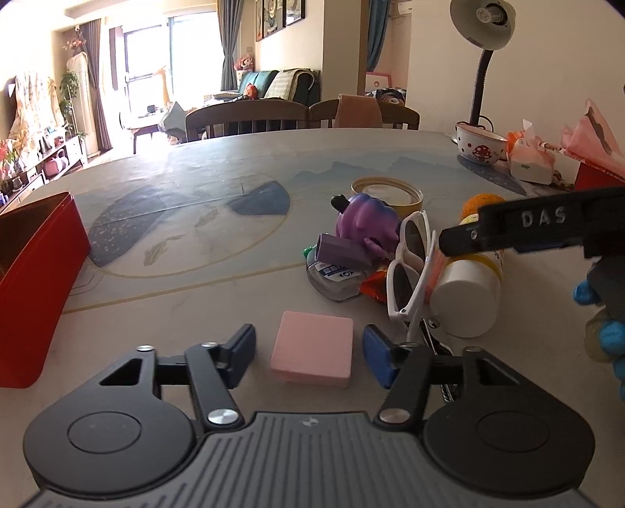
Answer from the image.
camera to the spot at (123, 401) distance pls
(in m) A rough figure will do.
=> ~0.06 m.
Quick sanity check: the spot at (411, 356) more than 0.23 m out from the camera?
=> No.
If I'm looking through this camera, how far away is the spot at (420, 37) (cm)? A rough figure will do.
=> ~88 cm.
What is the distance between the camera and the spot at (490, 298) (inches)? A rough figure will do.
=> ~6 in.
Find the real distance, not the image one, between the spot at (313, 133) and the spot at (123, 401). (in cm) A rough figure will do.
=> ~62 cm.
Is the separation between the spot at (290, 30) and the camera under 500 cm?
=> Yes.
